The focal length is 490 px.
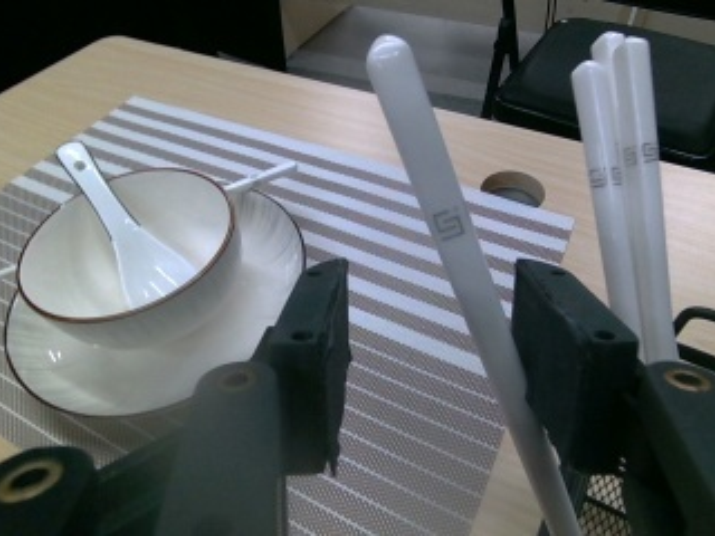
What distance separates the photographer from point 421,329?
30.2cm

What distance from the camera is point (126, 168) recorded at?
1.441 feet

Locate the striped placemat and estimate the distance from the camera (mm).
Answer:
(441, 369), 283 mm

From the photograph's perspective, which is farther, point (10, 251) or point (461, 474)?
point (10, 251)

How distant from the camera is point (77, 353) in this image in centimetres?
30.6

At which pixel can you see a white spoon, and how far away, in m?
(126,240), 0.301 m

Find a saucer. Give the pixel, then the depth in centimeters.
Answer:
[83, 369], 29.7 centimeters

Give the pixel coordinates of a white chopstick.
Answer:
(452, 253)

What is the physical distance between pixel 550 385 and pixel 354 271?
0.850 ft

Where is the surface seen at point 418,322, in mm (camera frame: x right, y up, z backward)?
(39, -35, -305)

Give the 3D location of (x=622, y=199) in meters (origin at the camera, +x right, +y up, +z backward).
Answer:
(0.070, 0.018, -0.124)

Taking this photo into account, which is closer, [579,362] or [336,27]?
[579,362]

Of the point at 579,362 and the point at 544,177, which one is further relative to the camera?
the point at 544,177

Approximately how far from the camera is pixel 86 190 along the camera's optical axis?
0.299 m

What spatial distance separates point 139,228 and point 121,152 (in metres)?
0.192

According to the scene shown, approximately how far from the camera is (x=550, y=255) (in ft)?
1.079

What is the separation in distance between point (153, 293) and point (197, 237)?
4.5cm

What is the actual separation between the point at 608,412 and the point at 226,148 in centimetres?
42.5

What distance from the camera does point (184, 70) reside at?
551mm

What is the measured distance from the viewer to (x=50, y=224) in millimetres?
291

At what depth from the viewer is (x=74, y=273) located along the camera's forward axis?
0.302 metres
